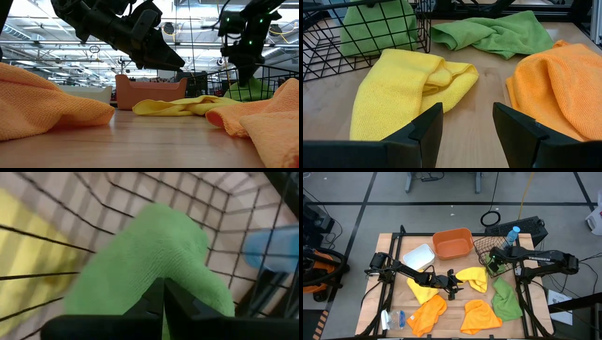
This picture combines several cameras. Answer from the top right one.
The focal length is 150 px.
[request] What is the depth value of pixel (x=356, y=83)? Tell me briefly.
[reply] Roughly 27.2 cm.
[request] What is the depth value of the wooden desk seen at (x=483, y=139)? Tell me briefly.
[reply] Roughly 19.8 cm.
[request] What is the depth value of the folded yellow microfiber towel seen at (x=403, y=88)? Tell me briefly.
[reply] Roughly 20.3 cm.
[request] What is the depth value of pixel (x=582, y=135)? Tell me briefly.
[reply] Roughly 19.0 cm.
